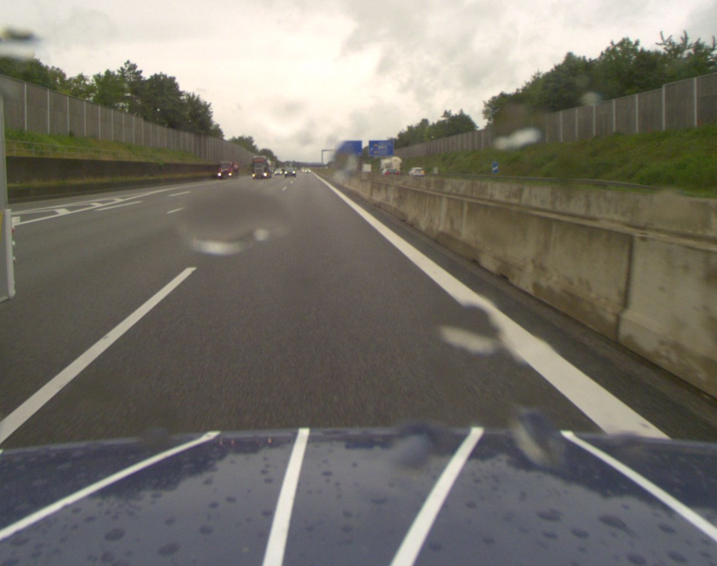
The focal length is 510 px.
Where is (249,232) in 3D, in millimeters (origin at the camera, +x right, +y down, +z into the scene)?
(-2880, -1312, 13106)

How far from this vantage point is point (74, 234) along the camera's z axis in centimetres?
1385

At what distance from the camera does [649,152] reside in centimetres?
4614

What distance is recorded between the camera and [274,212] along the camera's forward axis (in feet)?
61.3

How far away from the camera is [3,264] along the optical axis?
4.28 m

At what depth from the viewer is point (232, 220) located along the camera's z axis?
16.2 meters

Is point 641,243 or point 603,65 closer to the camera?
point 641,243

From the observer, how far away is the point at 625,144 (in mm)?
51068

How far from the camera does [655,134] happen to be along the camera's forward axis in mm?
48918

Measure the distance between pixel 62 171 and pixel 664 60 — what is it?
2353 inches

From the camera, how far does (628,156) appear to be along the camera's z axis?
4819 centimetres

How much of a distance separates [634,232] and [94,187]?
39707 millimetres

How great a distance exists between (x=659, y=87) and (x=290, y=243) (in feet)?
173

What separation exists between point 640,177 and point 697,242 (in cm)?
3641

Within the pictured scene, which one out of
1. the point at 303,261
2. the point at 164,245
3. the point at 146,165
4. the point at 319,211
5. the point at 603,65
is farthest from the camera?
the point at 603,65

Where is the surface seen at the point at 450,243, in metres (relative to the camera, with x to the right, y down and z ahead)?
(1.56, -0.76, 9.32)

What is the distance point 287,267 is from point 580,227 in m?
7.76

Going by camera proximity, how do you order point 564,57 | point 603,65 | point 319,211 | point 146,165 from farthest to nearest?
point 564,57 → point 603,65 → point 146,165 → point 319,211

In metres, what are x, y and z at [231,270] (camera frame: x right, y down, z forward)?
(-2.16, -0.22, 8.56)

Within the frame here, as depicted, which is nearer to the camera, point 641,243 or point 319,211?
point 641,243

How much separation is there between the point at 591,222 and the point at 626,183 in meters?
29.4

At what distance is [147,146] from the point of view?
65913 millimetres

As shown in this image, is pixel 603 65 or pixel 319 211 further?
pixel 603 65
